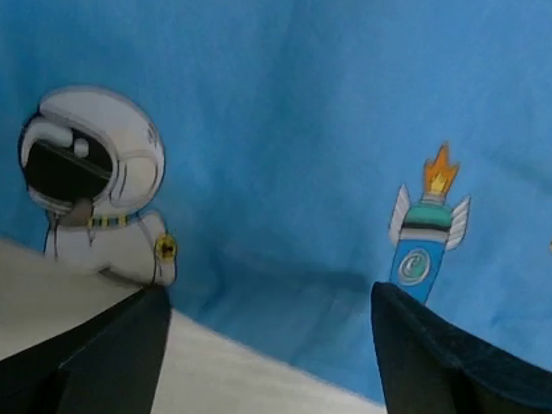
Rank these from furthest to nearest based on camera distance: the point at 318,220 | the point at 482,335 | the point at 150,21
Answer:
the point at 482,335 → the point at 318,220 → the point at 150,21

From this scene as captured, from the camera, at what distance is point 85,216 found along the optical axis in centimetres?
13.5

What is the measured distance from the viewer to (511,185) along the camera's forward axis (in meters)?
0.155

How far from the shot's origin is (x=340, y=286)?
0.154 meters

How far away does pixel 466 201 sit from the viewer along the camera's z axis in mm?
154

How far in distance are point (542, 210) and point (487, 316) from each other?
38mm

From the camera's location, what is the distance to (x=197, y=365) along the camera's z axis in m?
0.153

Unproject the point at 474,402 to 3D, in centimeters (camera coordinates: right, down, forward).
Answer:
(2.7, 2.6, 6.8)

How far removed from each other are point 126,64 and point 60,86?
0.054 ft

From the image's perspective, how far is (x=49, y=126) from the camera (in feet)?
0.419

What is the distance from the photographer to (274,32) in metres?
0.131

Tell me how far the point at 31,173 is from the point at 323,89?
0.077 meters

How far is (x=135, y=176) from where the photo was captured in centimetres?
13.5

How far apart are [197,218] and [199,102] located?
1.20 inches

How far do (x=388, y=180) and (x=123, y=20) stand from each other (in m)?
0.080

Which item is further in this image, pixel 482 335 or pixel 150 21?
pixel 482 335

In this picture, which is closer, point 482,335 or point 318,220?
point 318,220

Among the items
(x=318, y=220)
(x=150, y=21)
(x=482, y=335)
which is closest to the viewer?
(x=150, y=21)

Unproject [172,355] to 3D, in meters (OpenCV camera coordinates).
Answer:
(-0.030, 0.044, 0.151)

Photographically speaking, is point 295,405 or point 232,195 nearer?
point 232,195

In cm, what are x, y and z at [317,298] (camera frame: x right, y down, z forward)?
(1.2, 2.7, 15.3)

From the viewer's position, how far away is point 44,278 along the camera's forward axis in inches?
5.42

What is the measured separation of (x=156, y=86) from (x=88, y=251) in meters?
0.047
